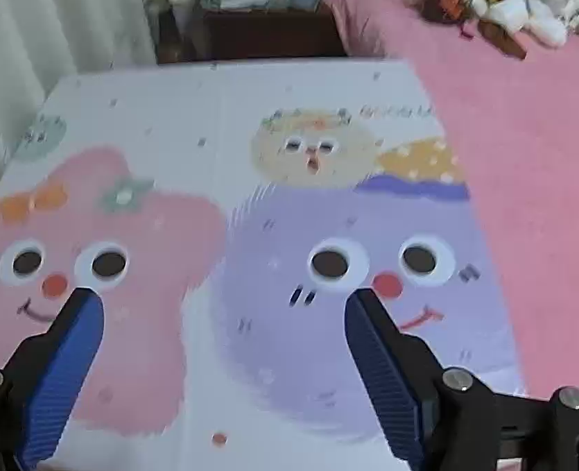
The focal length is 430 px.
Q1. Quick one: depth of the spot at pixel x=176, y=121? Give it in cm.
A1. around 72.5 centimeters

Q2. I'm trying to tell which is farther from the camera, the spot at pixel x=561, y=116 or the spot at pixel x=471, y=19.
A2. the spot at pixel x=471, y=19

Q3. Of the spot at pixel x=497, y=336 and the spot at pixel x=415, y=157, which sits deeper in the scene?
A3. the spot at pixel x=415, y=157

